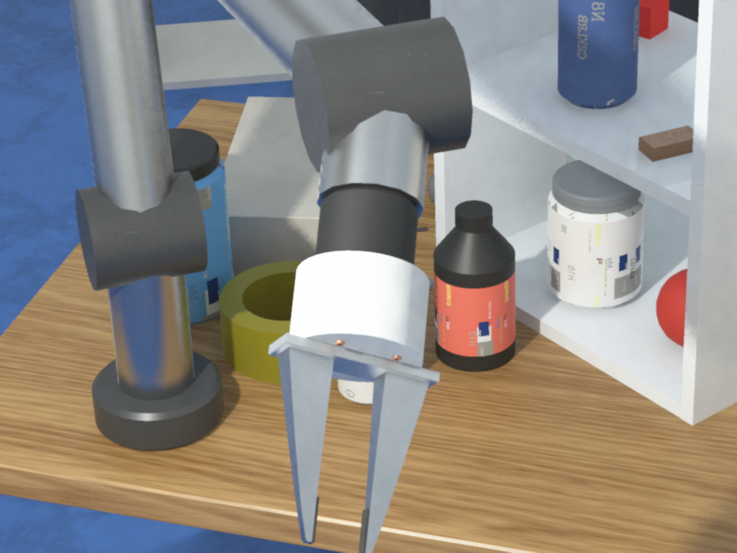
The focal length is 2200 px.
Input: In the actual world, the jar seen at [594, 237] is how far from the block seen at [667, 143]?
Output: Approx. 0.15 meters
Input: Work out how far point [163, 257] is from the camera's viewpoint.
Output: Approx. 1.62 meters
Input: Distance of the bottle seen at [474, 292] from the lens?
Output: Approx. 1.73 meters
